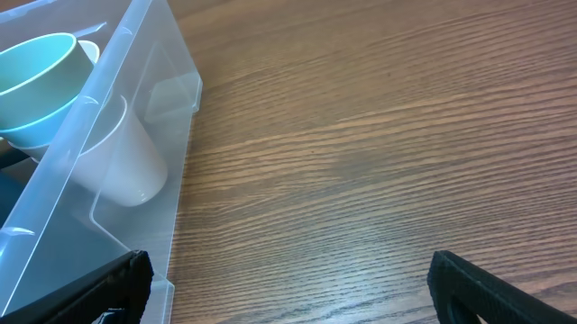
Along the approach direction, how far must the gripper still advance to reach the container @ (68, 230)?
about 3.9 cm
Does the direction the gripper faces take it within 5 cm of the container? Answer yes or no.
no
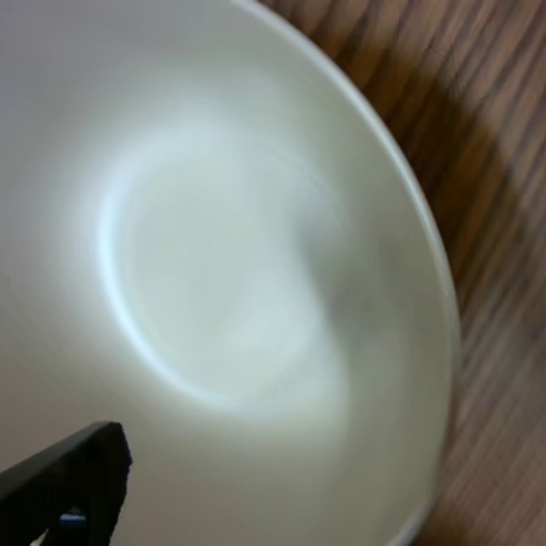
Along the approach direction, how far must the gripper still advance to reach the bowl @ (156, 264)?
about 10.8 cm
